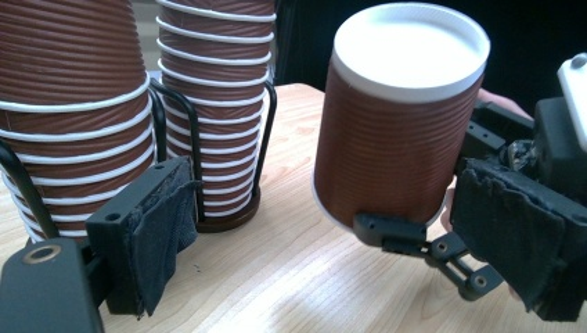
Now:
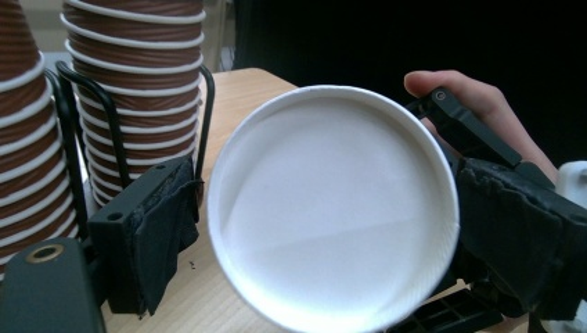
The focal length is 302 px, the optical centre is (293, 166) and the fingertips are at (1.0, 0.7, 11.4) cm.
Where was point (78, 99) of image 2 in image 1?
[165, 110]
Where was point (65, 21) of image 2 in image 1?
[161, 44]
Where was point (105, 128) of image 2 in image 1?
[187, 135]
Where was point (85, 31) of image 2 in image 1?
[177, 51]
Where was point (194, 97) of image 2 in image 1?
[259, 108]
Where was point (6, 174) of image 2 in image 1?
[110, 172]
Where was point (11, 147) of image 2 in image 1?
[118, 150]
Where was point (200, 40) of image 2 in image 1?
[268, 58]
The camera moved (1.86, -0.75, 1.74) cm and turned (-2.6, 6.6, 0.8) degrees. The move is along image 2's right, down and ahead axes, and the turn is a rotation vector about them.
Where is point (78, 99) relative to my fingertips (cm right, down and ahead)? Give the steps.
Match in image 1: (165, 110)
Lens distortion: small
Corrected for the turn = (165, 110) rotated by (2.6, -6.6, -0.8) degrees = (119, 94)
Shift in x = 119 − 78 = 41 px
Pixels from centre = 119 − 293 = -174 px
Depth = (focal length × move right − pixels from centre × move ahead) ÷ shift = (302 × 1.86 − (-174) × 1.74) ÷ 41 = (561.72 − (-302.76)) ÷ 41 = 864.48 ÷ 41 = 21.1 cm
Right of the camera ≈ -15.3 cm
Down from the camera ≈ -4.8 cm
From the fingertips = (right, down, depth) − fingertips = (-15.3, -4.8, 21.1) − (1.0, 0.7, 11.4) = (-16.3, -5.5, 9.7) cm
Between the fingers? no
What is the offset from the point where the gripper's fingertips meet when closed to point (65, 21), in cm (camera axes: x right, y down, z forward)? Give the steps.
Match in image 1: (161, 44)
Lens distortion: small
Corrected for the turn = (161, 44) rotated by (2.6, -6.6, -0.8) degrees = (112, 22)
Shift in x = 112 − 65 = 47 px
Pixels from centre = 112 − 293 = -181 px
Depth = (focal length × move right − pixels from centre × move ahead) ÷ shift = (302 × 1.86 − (-181) × 1.74) ÷ 47 = (561.72 − (-314.94)) ÷ 47 = 876.66 ÷ 47 = 18.7 cm
Right of the camera ≈ -14.3 cm
Down from the camera ≈ -9.1 cm
From the fingertips = (right, down, depth) − fingertips = (-14.3, -9.1, 18.7) − (1.0, 0.7, 11.4) = (-15.3, -9.8, 7.3) cm
Between the fingers? no
